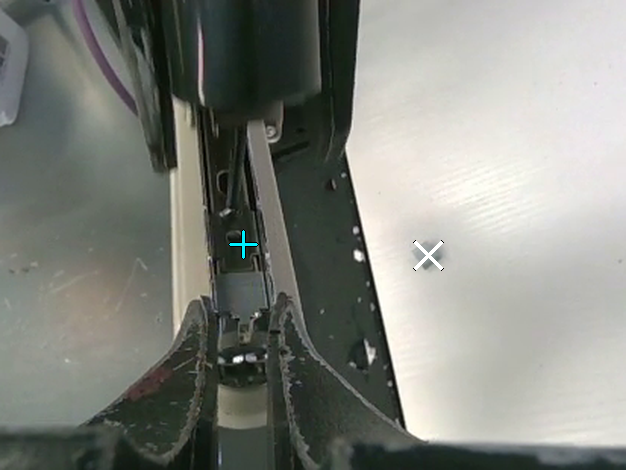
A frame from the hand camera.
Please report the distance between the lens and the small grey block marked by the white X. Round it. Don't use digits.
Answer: Thirty-six centimetres
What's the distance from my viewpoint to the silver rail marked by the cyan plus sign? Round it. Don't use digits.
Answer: Fourteen centimetres
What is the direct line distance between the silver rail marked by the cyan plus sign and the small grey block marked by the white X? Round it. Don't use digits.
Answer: Twenty-four centimetres
